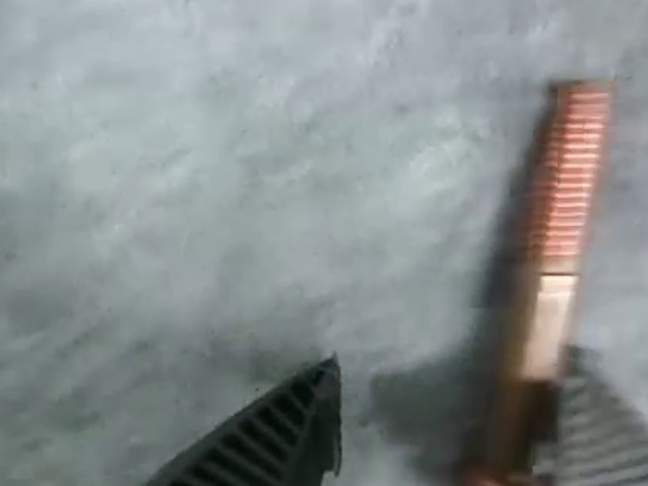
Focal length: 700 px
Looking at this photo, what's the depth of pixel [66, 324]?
4.8 in.
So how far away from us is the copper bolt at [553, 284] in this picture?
4.1 in from the camera.
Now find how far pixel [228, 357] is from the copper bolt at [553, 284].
approx 2.1 in
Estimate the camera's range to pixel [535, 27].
Somewhere near 4.0 in.
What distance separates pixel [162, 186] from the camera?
The depth is 4.6 in.
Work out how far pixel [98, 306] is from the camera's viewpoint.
4.8 in or so.
